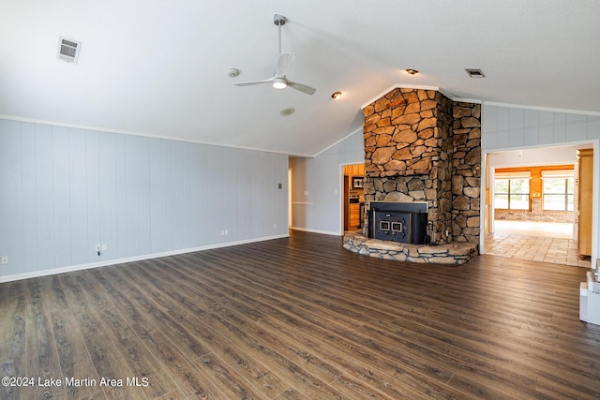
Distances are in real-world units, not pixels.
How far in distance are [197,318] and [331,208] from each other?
607cm

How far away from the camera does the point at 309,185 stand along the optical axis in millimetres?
9258

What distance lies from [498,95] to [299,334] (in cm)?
531

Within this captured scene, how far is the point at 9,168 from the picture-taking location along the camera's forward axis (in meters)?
4.39

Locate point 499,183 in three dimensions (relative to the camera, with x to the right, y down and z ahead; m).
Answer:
(9.20, -0.78, 13.07)

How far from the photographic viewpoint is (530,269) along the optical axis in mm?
4715

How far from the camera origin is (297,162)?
958 cm

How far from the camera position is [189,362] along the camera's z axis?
2225mm

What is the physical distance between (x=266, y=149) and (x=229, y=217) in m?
2.12

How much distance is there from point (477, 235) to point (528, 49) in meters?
4.01

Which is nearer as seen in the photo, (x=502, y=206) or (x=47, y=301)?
(x=47, y=301)

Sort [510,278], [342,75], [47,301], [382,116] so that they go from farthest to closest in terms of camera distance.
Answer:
1. [382,116]
2. [342,75]
3. [510,278]
4. [47,301]

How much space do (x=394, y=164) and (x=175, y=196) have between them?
15.6ft

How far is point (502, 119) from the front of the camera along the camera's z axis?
5.60 meters

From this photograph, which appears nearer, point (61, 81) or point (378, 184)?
point (61, 81)

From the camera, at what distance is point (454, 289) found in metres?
3.79

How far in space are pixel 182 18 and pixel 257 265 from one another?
382 cm

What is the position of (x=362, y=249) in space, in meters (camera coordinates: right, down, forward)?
(1.31, 1.04, 5.95)

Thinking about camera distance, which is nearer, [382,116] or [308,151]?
[382,116]

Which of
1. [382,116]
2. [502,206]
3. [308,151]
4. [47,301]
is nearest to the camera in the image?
[47,301]

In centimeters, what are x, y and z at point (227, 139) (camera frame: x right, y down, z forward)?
(-170, -143, 662)

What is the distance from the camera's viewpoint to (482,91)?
506 centimetres

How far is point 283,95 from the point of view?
17.5ft
